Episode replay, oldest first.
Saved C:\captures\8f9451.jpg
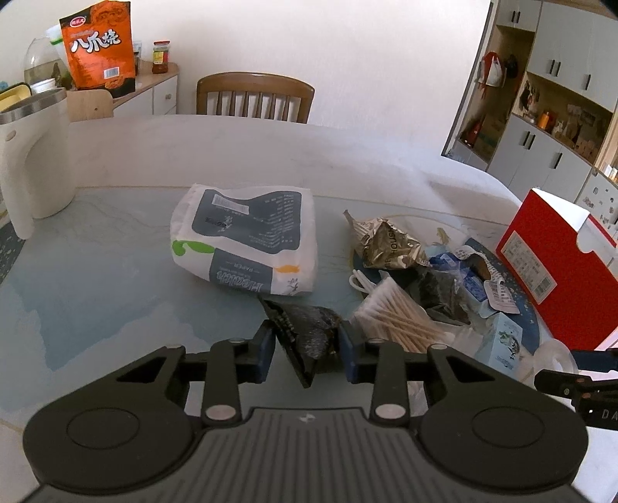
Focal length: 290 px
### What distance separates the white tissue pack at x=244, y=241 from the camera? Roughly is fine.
22 cm

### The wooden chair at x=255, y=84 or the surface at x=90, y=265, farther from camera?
The wooden chair at x=255, y=84

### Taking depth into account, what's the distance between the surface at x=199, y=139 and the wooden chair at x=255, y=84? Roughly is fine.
69 cm

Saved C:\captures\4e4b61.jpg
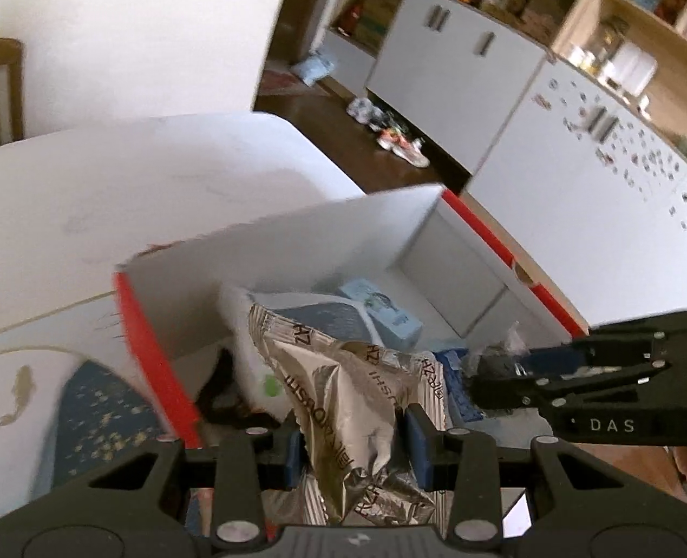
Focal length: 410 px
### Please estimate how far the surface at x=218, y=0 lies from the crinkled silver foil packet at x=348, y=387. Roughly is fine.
117 cm

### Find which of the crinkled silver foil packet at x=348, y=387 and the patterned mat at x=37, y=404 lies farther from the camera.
The patterned mat

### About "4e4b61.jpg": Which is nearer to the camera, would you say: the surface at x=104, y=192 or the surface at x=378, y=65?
The surface at x=104, y=192

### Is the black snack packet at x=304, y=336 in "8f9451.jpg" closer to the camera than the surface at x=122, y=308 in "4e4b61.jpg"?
Yes

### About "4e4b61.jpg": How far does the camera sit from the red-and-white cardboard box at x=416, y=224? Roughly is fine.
37 cm

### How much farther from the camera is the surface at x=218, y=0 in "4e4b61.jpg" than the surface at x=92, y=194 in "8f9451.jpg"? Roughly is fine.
62 cm

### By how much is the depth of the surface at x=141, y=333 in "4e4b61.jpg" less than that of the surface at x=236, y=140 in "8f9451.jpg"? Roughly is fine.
27 cm

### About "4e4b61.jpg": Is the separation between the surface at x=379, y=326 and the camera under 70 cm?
Yes

